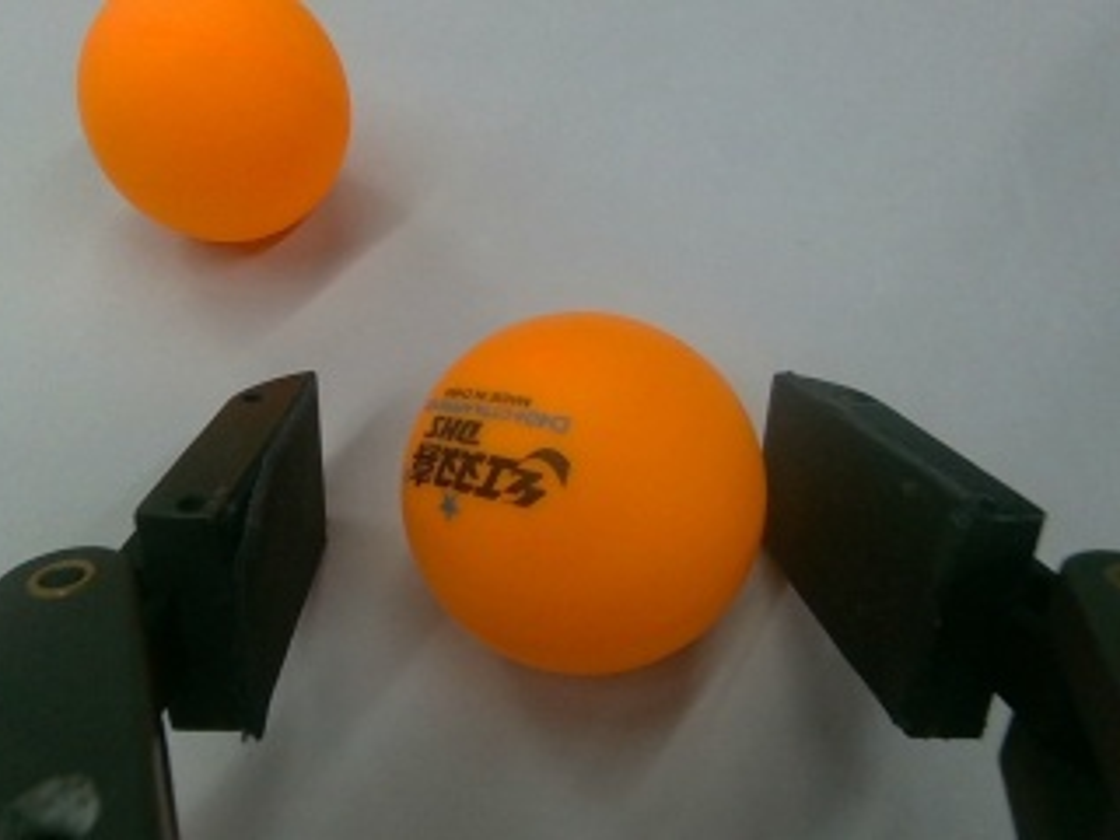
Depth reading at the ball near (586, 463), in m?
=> 0.063 m.
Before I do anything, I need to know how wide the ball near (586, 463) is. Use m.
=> 0.033 m.
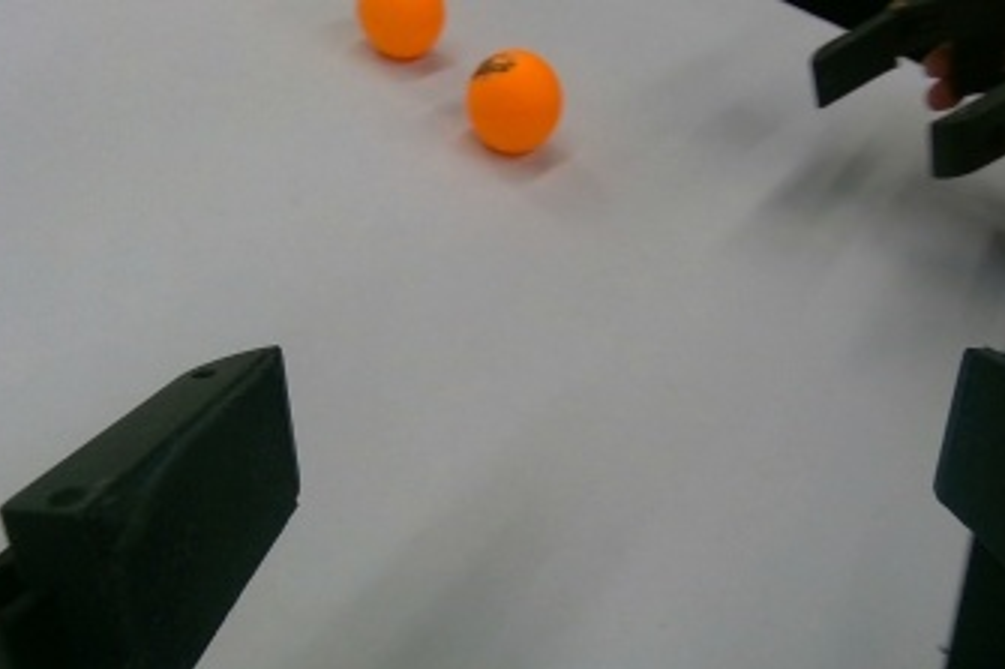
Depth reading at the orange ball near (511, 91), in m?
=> 0.253 m.
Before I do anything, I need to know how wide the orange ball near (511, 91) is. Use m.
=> 0.039 m.
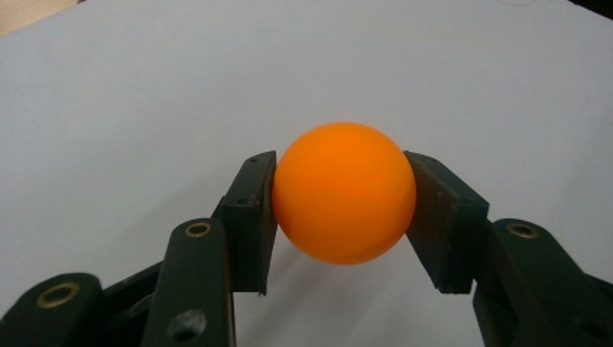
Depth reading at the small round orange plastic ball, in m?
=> 0.082 m.
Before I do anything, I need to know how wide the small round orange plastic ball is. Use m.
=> 0.041 m.
